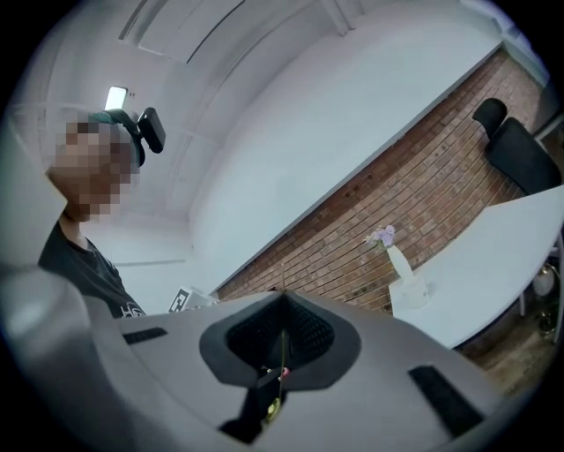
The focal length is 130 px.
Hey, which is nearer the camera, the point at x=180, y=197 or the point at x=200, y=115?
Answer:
The point at x=200, y=115
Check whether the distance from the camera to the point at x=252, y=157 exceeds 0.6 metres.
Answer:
Yes
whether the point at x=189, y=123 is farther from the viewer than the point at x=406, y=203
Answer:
Yes
